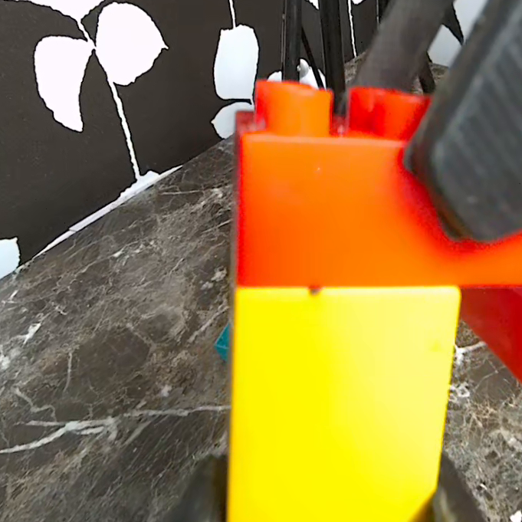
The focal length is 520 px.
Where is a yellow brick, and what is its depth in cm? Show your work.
Location: (343, 356)
Edge pixels: (232, 414), (444, 421)
Apparent size = √((444 − 232)² + (421 − 414)²) = 212 px
True size ≈ 3.0 cm
Distance = focal length × true size ÷ apparent size = 520 × 3.0 ÷ 212 = 7.4 cm
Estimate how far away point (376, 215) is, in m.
0.067
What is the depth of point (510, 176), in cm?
6.2
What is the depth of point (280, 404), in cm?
7.1
